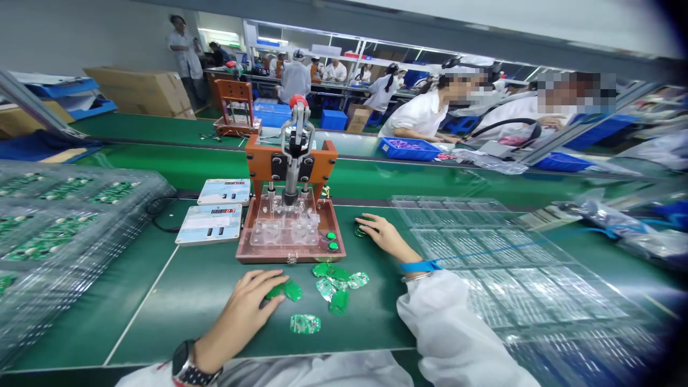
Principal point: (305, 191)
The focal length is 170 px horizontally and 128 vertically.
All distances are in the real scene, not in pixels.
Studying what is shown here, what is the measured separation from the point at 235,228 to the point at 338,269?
0.804 feet

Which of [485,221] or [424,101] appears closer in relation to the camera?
[485,221]

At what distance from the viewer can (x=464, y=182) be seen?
1.154 meters

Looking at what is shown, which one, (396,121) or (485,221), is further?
(396,121)

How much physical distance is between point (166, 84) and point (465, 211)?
8.046ft

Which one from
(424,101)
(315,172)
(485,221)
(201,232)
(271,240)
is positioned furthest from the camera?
(424,101)

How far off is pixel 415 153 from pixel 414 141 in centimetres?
17.8

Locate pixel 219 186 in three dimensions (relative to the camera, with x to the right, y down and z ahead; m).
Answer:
(-0.236, -0.018, 0.462)

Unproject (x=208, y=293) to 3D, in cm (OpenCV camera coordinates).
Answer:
(-16.6, 23.2, 28.7)

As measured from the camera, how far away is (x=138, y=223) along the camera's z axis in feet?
1.198

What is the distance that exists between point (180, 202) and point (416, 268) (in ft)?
1.846

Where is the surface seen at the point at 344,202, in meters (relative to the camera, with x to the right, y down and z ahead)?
(0.136, 0.048, 0.581)

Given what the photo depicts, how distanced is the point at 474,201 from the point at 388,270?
49.7 centimetres

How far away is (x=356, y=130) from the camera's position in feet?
10.740

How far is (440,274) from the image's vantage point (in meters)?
0.287

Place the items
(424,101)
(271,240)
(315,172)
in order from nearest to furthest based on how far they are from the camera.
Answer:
(315,172) < (271,240) < (424,101)

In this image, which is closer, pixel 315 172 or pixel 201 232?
pixel 315 172

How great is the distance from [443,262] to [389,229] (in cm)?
17.8

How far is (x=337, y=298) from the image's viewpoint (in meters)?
0.298

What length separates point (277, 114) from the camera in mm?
1820

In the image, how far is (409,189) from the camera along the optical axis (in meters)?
1.679

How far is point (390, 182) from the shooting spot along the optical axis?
5.453 ft

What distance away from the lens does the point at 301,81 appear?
2610mm
